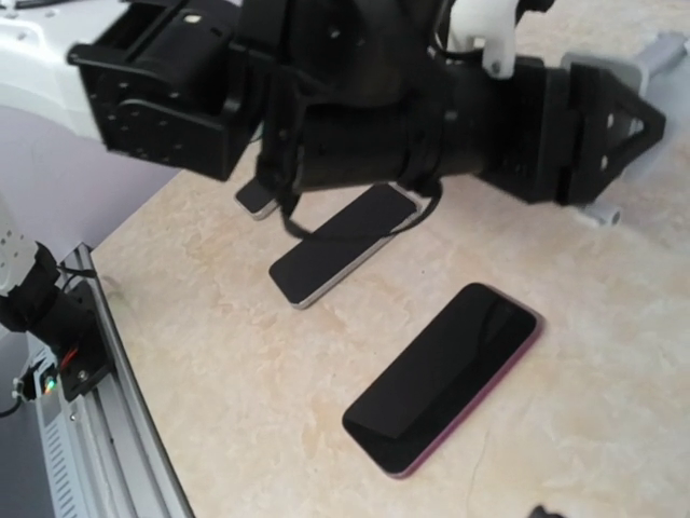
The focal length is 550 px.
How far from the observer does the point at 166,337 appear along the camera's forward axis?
553 mm

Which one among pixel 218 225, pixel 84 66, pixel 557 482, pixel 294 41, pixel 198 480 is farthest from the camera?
pixel 218 225

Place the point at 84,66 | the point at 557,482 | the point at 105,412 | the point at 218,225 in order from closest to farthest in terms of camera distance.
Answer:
the point at 84,66
the point at 557,482
the point at 105,412
the point at 218,225

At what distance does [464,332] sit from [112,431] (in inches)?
13.71

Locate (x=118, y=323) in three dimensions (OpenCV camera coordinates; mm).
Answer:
(-259, 74, 613)

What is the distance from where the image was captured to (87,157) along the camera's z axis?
29.63 inches

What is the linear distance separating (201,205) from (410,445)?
0.454 meters

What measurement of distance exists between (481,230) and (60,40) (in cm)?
34.0

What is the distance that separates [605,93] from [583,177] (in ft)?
0.132

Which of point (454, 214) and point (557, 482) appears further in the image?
point (454, 214)

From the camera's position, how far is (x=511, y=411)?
337 mm

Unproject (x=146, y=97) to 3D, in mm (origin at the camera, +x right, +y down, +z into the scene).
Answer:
(-81, -68, 219)

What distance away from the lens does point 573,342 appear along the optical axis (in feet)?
1.138

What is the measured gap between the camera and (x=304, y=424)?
40.6 centimetres

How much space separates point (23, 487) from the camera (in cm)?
50.1

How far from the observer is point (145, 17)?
0.240 m

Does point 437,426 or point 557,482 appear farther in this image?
point 437,426

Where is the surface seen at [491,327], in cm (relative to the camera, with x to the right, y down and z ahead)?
(10.5, 4.7, 37.4)

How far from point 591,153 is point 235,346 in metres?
0.356

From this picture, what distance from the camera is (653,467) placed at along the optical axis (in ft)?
0.896

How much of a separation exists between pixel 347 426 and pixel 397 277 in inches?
5.33

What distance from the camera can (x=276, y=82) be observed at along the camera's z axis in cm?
20.7

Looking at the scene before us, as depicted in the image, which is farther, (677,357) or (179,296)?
(179,296)
